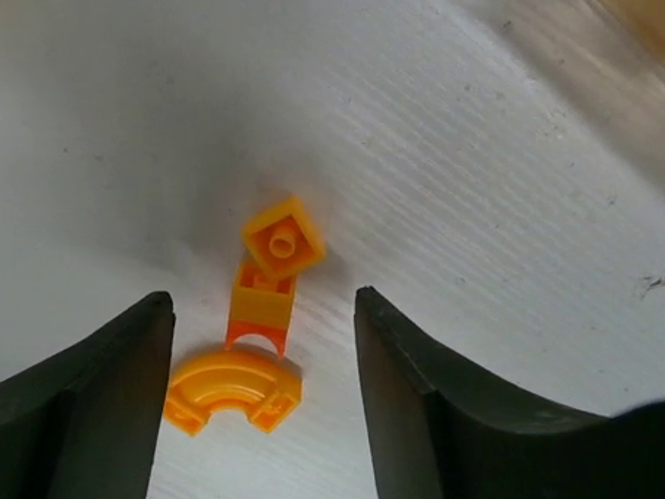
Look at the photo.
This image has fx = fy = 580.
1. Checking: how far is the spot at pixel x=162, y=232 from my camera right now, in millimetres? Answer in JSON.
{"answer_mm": 155}
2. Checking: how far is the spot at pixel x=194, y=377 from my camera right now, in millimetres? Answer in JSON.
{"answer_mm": 167}
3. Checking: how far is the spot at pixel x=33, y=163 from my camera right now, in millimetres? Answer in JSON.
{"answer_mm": 147}
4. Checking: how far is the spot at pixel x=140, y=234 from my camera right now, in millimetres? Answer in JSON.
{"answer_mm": 155}
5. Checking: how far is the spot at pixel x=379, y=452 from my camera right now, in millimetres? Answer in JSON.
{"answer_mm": 121}
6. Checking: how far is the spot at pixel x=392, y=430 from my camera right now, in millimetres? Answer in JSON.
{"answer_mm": 105}
